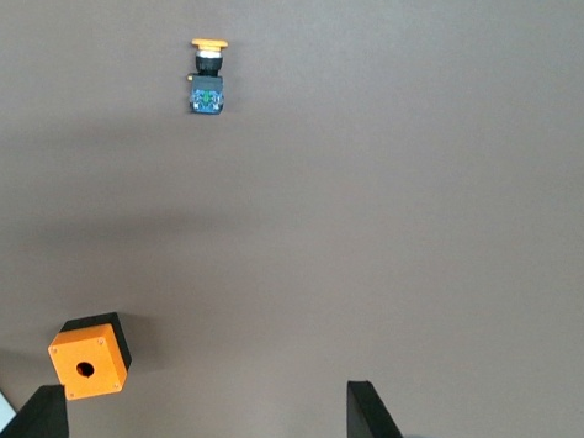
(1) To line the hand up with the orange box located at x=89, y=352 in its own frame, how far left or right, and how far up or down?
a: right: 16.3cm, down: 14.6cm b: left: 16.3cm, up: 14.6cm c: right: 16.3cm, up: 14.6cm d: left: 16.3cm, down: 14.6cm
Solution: d
